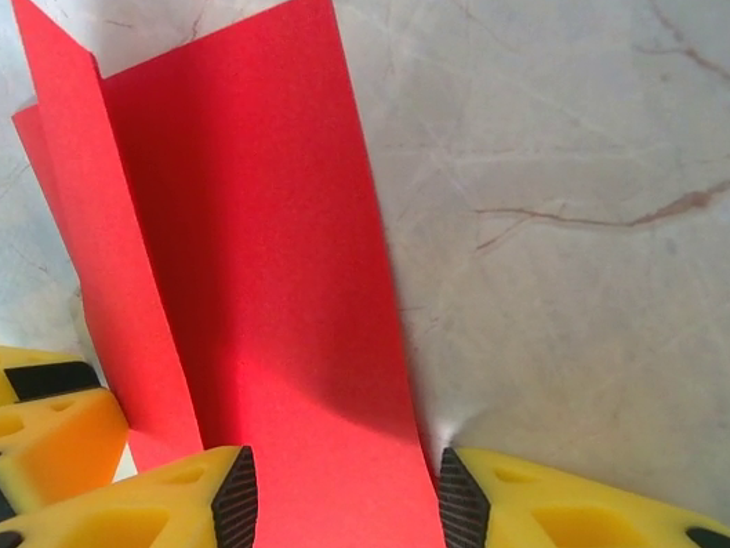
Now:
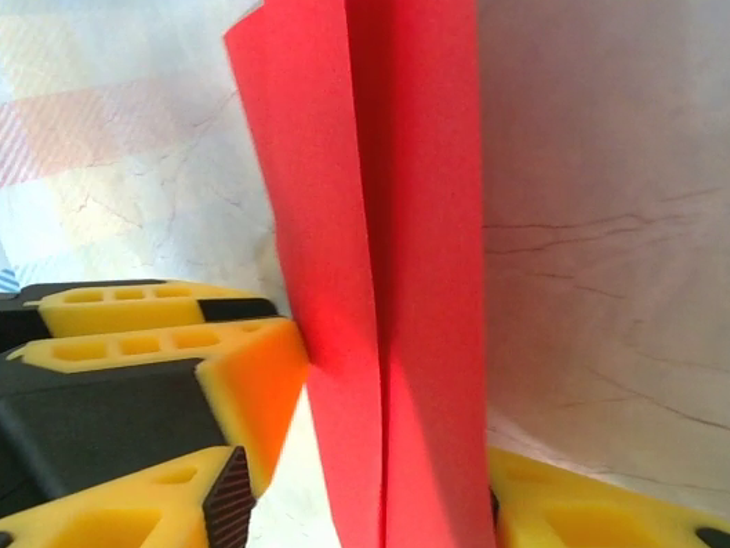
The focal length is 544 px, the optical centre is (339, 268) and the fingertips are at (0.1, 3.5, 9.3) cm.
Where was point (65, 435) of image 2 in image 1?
out of view
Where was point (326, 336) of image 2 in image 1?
[145, 404]
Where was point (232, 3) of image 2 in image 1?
[17, 80]
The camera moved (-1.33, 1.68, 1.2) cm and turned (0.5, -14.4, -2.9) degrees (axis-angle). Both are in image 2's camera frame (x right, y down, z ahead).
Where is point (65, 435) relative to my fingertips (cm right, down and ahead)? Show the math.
Same point in image 1: out of view, so can't triangulate
Estimated depth ≈ 9.6 cm
Right of the camera = (x - centre x) · depth / focal length = (65 - 339) · 9.6 / 544 = -4.8 cm
Down from the camera = (y - centre y) · depth / focal length = (435 - 268) · 9.6 / 544 = 2.9 cm
From the fingertips = (right, down, depth) - fingertips = (-4.8, 2.9, 9.6) - (0.1, 3.5, 9.3) = (-4.9, -0.6, 0.3) cm
Between the fingers? no
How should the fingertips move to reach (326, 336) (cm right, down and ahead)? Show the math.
Same point in image 1: (145, 404)
Lens distortion: small
With the camera's turn undone = (145, 404) rotated by (-0.5, 14.4, 2.9) degrees = (283, 395)
Shift in y = 395 - 336 = 59 px
Pixels from centre = 395 - 268 = 127 px
Depth = (focal length · move down - pixels from centre · move ahead) / shift = (544 · 1.68 - 127 · 1.2) / 59 = (913.92 - 152.4) / 59 = 761.52 / 59 = 12.9 cm
Right of the camera = (x - centre x) · depth / focal length = (326 - 339) · 12.9 / 544 = -0.3 cm
Down from the camera = (y - centre y) · depth / focal length = (336 - 268) · 12.9 / 544 = 1.6 cm
From the fingertips = (right, down, depth) - fingertips = (-0.3, 1.6, 12.9) - (0.1, 3.5, 9.3) = (-0.4, -1.9, 3.6) cm
Between the fingers? no
